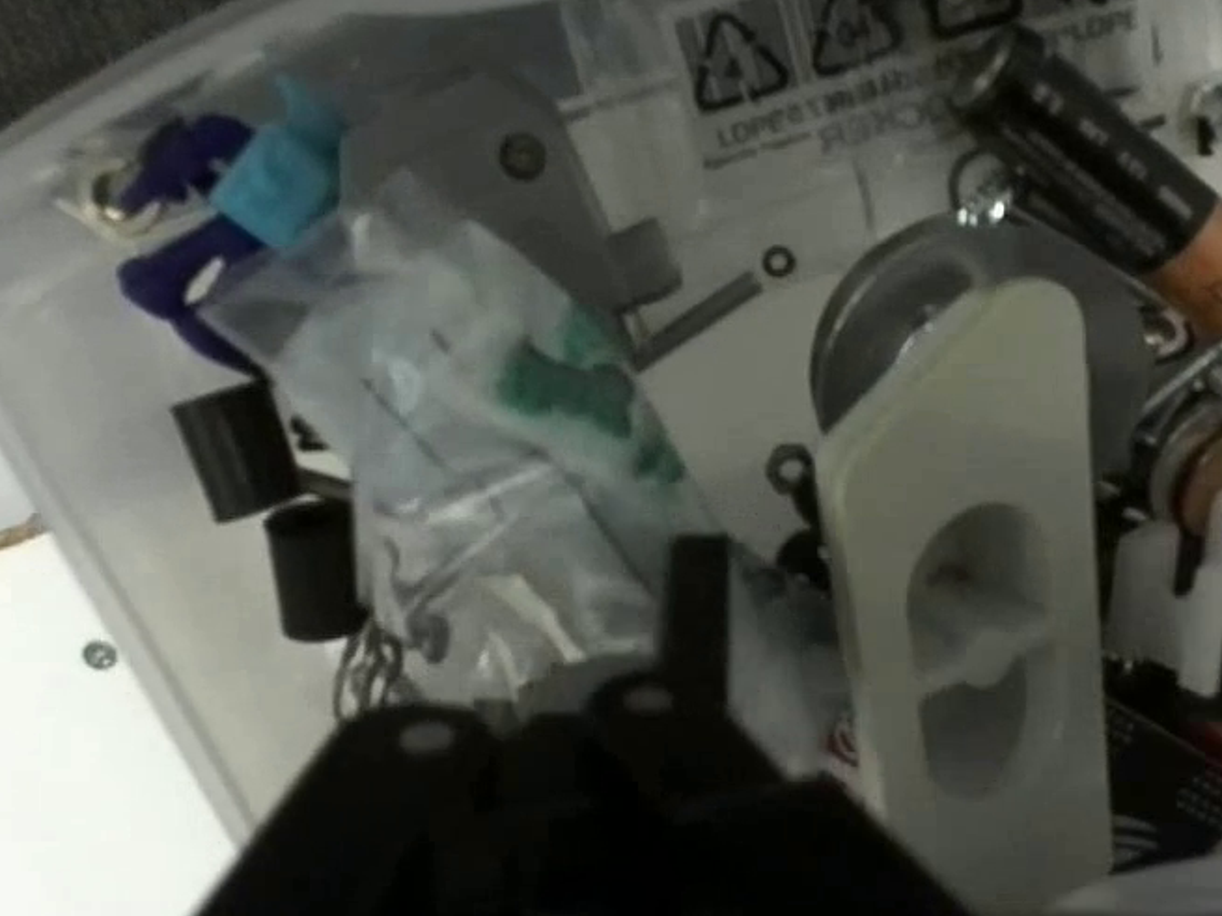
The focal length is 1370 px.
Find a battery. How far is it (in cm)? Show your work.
Location: (1146, 211)
Edges: (1079, 229), (1157, 141)
Size in the image = √((1157 − 1079)² + (229 − 141)²) = 118 px
Physical size ≈ 1.4 cm
Depth = focal length × physical size / size in the image = 1370 × 1.4 / 118 = 16.3 cm
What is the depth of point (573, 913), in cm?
11.8
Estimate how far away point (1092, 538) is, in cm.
17.3
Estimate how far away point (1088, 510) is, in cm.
17.3
